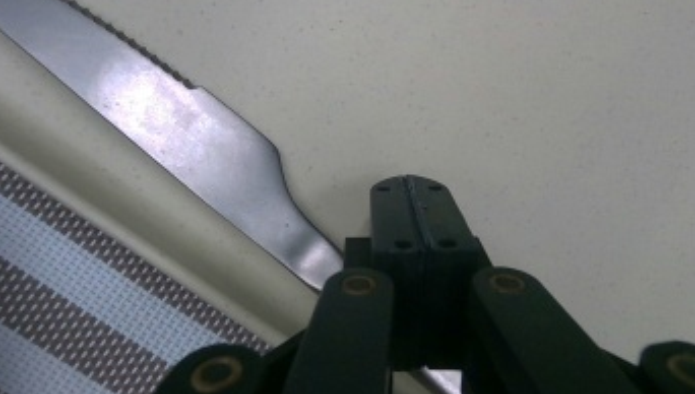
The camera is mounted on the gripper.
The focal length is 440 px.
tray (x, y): (588, 82)
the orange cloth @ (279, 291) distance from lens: not in this picture
